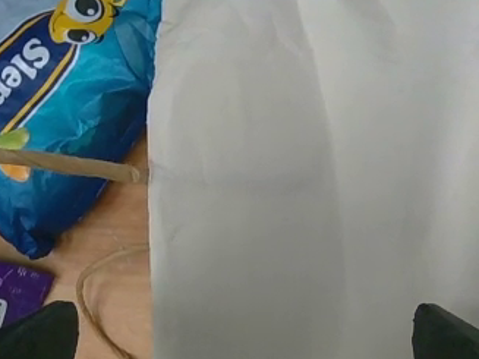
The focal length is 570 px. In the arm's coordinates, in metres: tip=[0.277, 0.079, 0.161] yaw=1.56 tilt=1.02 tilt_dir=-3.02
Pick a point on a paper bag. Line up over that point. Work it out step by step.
Paper bag: at (465, 104)
Going straight down, the gripper lands at: (260, 319)
Offset right in the image ≈ 0.061 m
Offset up in the image ≈ 0.064 m
Image right, in the arm's axes = (cos(yaw), sin(yaw)) = (cos(1.56), sin(1.56)) = (0.011, 1.000)
Image up, in the arm's axes = (-sin(yaw), cos(yaw)) = (-1.000, 0.011)
Move = offset right × image right + offset up × image up = 0.061 × (0.011, 1.000) + 0.064 × (-1.000, 0.011) = (-0.063, 0.062) m
New position = tip + move = (0.277, 0.079) + (-0.063, 0.062) = (0.214, 0.141) m
Length of the move = √((-0.063)² + 0.062²) = 0.088 m
Lined up before the move (within 0.02 m)? 0.088 ≥ 0.02, so no
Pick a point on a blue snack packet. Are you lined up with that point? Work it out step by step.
Blue snack packet: at (18, 46)
Going straight down, the gripper lands at: (260, 319)
Offset right in the image ≈ -0.144 m
Offset up in the image ≈ 0.139 m
Image right, in the arm's axes = (cos(yaw), sin(yaw)) = (cos(1.56), sin(1.56)) = (0.011, 1.000)
Image up, in the arm's axes = (-sin(yaw), cos(yaw)) = (-1.000, 0.011)
Move = offset right × image right + offset up × image up = -0.144 × (0.011, 1.000) + 0.139 × (-1.000, 0.011) = (-0.141, -0.142) m
New position = tip + move = (0.277, 0.079) + (-0.141, -0.142) = (0.136, -0.063) m
Length of the move = √((-0.141)² + (-0.142)²) = 0.200 m
Lined up (within 0.02 m)? 0.200 ≥ 0.02, so no
